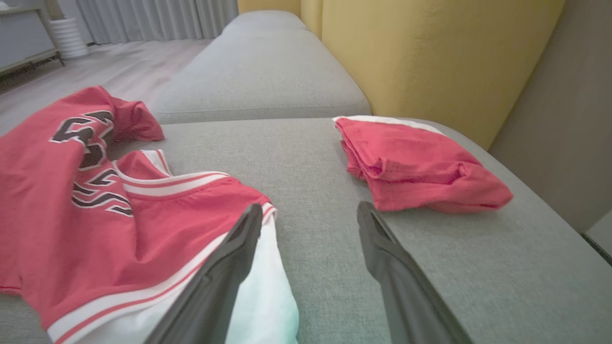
For this image, determine the depth of the mustard-yellow backrest at (430, 61). Use cm.

Its depth is about 45.4 cm.

I'm trying to tell which is farther from the camera, the point at (527, 220) or the point at (431, 22).

The point at (431, 22) sits farther back.

Length of the straight line joining the mustard-yellow backrest at (430, 61) and the point at (431, 22) (cm)?

I'd say 6.8 cm.

When you look at this picture and think about how far things are from the camera, which would you say is nearer, the point at (438, 95) or the point at (211, 28)?

It's the point at (438, 95).

Find the distance between the point at (220, 196) and the camera. Use cm.

Estimated at 21.7 cm.

